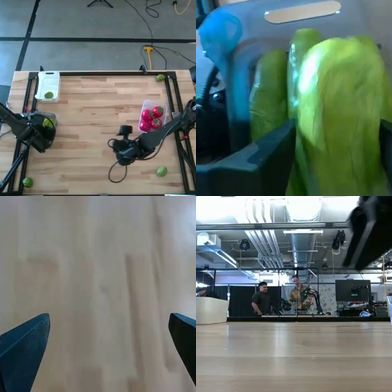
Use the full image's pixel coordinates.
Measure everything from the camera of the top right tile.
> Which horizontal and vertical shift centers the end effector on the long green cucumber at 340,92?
Move 0.0 cm to the right and 2.6 cm up to align with the long green cucumber at 340,92.
